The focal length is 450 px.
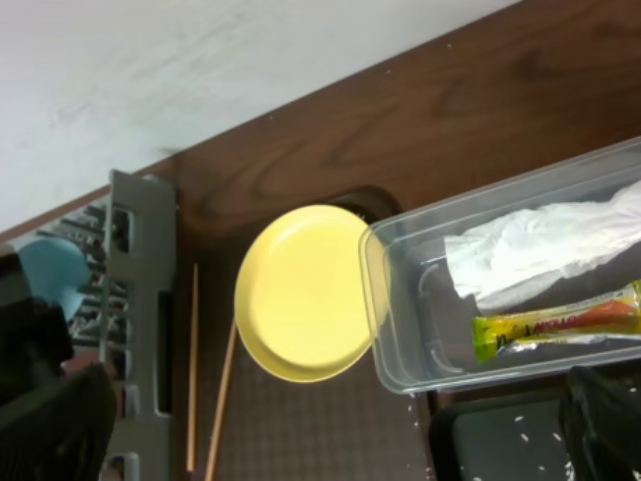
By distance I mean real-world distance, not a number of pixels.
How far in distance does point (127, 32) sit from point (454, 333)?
1.444ft

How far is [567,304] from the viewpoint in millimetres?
364

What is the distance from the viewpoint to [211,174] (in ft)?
2.043

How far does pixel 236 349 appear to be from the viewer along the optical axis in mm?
522

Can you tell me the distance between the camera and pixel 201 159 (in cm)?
64.2

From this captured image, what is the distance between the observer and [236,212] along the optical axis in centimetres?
58.1

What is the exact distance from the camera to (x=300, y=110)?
0.576 metres

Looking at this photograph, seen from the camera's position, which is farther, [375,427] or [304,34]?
[304,34]

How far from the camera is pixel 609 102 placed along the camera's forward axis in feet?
1.309

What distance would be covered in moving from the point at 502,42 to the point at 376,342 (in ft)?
1.132

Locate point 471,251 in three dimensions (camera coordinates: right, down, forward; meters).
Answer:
(0.128, 0.010, 0.379)

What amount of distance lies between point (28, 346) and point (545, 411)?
0.422 meters

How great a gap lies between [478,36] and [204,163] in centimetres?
38.5

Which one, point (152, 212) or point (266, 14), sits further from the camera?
point (152, 212)

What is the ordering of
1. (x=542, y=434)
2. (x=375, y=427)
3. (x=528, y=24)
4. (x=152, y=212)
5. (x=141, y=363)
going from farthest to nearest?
(x=152, y=212) > (x=141, y=363) > (x=528, y=24) > (x=375, y=427) > (x=542, y=434)

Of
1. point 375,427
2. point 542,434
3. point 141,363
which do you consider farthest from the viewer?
point 141,363

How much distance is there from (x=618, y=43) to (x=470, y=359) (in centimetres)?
32.2

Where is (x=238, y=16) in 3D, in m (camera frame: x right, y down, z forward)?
(-0.083, -0.228, 0.459)

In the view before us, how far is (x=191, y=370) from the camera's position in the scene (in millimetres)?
540

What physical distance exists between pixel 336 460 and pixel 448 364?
0.143 meters

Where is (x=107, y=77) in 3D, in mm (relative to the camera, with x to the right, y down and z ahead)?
(-243, -186, 520)

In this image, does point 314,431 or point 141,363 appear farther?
point 141,363

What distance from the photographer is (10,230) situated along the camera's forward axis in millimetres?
834
